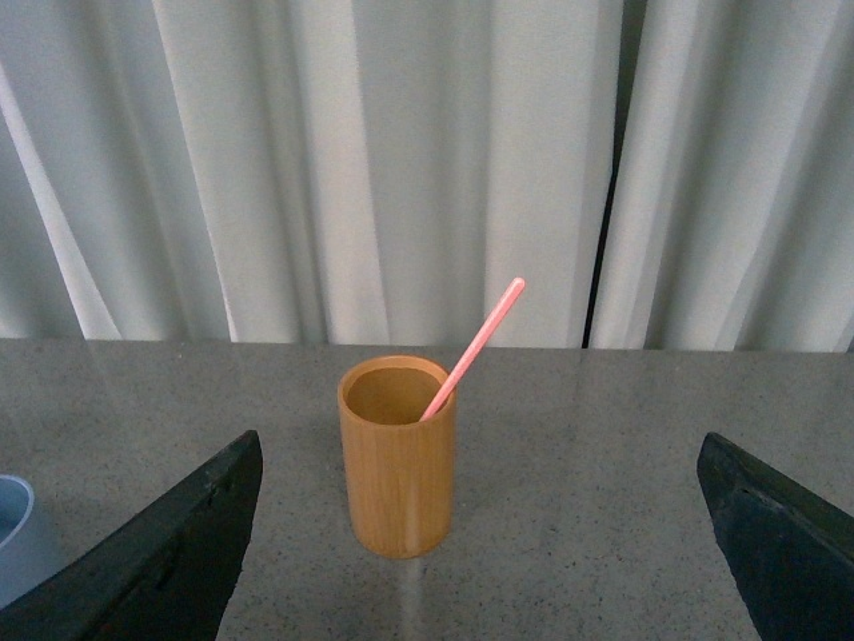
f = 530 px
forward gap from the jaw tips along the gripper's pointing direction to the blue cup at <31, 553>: 0.121 m
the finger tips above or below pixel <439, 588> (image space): above
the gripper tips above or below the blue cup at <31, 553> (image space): above
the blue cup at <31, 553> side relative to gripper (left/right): left
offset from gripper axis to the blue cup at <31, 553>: left: 0.237 m; down: 0.195 m
